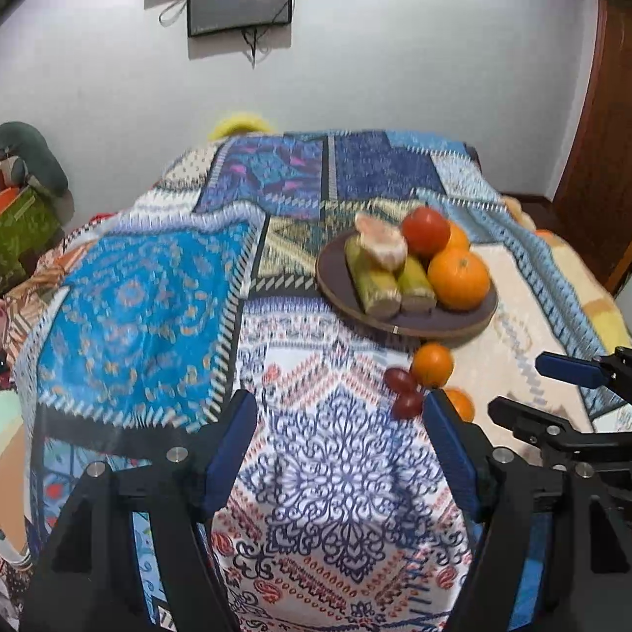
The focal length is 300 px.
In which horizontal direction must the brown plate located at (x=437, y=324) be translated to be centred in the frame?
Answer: Left
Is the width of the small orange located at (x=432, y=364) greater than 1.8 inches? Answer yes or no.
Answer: No
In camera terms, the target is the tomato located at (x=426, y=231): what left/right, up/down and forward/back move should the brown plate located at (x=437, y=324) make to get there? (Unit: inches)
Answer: Left 0.3 inches, then up 3.4 inches, then forward 0.0 inches
